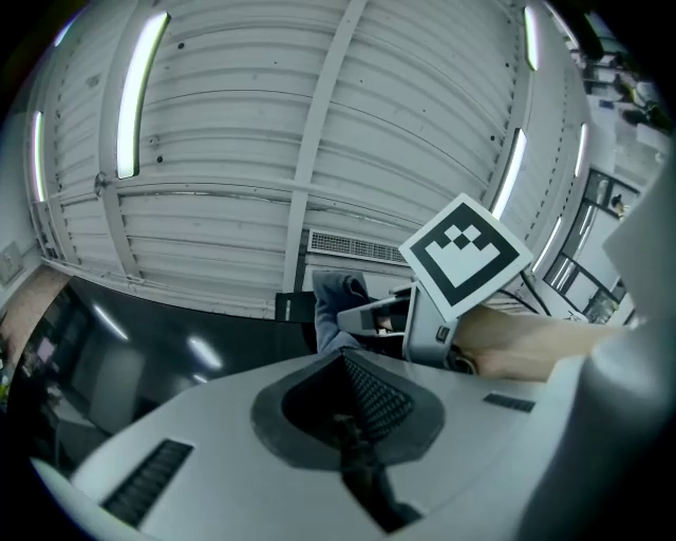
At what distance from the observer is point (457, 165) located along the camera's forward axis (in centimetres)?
113.7

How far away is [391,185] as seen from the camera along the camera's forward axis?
121.6cm

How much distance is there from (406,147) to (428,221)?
739 millimetres

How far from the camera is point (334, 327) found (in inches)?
7.02

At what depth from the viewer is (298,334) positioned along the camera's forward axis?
0.602ft

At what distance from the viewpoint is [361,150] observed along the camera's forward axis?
1.032 m

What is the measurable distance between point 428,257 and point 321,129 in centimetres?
108.2

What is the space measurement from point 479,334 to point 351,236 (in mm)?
1173

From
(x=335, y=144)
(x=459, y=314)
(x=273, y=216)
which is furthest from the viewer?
(x=273, y=216)

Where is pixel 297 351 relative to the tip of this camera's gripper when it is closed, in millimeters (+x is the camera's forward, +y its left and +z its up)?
(54, 53, -35)

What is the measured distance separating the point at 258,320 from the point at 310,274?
3.407 feet

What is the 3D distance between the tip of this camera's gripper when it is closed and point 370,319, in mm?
39

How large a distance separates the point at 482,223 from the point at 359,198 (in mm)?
1059

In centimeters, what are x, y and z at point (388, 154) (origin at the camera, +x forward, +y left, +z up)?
(106.6, -39.7, 92.9)

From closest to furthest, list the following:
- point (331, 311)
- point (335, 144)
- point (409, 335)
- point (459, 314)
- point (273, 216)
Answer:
point (459, 314) → point (409, 335) → point (331, 311) → point (335, 144) → point (273, 216)

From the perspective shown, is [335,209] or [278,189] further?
[335,209]

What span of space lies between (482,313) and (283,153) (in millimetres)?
1339

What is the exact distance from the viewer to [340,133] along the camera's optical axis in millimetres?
942

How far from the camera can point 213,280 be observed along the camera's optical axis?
1.435 metres

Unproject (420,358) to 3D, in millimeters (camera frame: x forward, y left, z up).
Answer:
(90, -54, -57)

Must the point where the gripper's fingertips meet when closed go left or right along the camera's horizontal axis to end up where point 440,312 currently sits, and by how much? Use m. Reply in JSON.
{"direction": "right", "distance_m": 0.053}

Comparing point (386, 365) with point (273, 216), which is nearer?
point (386, 365)

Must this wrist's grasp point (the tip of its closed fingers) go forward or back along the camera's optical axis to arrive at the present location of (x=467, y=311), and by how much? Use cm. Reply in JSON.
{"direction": "back", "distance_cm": 3.6}

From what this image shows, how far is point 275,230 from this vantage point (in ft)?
4.237

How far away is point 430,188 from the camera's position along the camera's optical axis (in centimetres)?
126.0

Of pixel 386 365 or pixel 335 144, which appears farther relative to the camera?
pixel 335 144

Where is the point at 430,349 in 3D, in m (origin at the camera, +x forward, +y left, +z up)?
(0.085, -0.057, -0.048)
